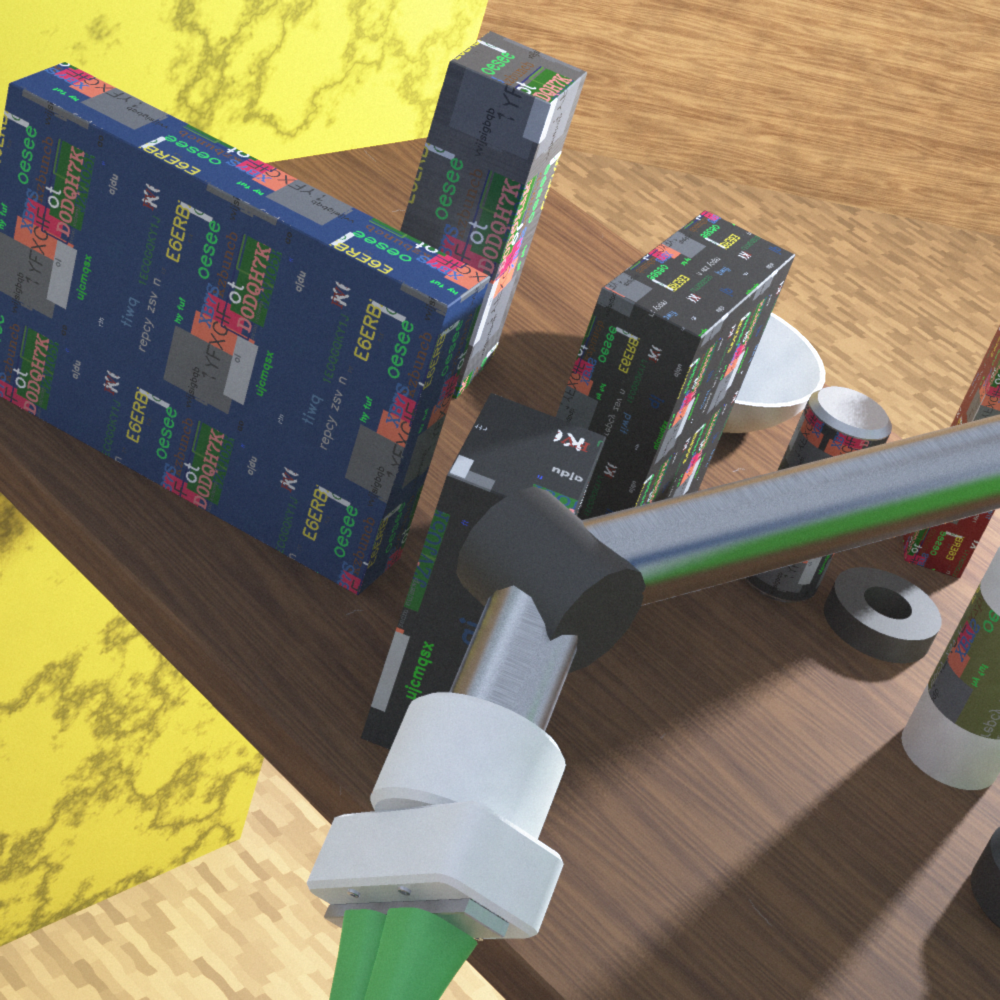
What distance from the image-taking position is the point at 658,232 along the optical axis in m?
3.797

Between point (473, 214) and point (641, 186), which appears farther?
point (641, 186)

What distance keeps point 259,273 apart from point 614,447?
0.707 ft

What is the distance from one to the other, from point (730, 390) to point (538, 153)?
7.80 inches

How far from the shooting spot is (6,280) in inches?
47.11

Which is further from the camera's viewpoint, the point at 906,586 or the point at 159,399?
the point at 906,586

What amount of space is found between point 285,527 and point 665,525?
0.398 m

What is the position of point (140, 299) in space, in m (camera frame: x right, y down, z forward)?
(-0.202, -0.113, 1.159)

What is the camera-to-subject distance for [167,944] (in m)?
2.098

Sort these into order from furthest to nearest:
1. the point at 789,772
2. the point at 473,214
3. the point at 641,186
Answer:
the point at 641,186 > the point at 473,214 > the point at 789,772

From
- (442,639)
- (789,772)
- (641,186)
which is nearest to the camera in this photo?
(442,639)

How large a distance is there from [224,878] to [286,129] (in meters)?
0.903

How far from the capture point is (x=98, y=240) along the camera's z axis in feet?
3.788

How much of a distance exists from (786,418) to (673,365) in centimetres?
33.6

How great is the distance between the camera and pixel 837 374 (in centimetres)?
353.8

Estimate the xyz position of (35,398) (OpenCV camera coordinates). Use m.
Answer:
(-0.276, -0.060, 1.224)

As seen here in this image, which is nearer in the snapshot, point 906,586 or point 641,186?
point 906,586

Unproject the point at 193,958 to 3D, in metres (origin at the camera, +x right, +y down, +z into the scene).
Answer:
(-0.311, 0.465, 2.093)

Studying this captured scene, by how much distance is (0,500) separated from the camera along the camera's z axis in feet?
5.413

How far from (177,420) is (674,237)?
11.92 inches

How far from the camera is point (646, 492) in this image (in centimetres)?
115.4

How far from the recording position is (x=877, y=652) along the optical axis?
1272 mm

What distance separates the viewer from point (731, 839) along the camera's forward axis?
1.098m
